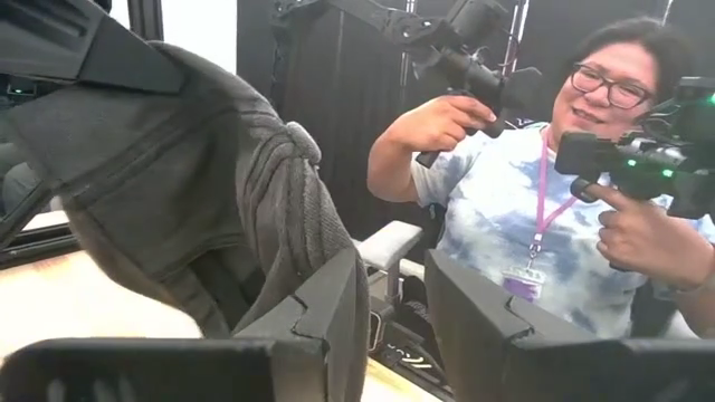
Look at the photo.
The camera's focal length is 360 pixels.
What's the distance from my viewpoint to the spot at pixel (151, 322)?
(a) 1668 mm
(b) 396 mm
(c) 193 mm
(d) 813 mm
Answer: b
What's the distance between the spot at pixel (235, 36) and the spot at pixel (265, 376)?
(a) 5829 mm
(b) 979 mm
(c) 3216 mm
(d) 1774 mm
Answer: c
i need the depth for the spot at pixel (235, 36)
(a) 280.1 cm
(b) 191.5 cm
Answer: a
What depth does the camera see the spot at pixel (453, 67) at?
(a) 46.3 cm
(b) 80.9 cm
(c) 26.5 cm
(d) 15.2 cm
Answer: a
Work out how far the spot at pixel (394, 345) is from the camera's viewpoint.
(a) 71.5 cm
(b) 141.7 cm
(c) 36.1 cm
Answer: c
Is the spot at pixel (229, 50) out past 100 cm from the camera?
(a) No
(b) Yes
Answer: b
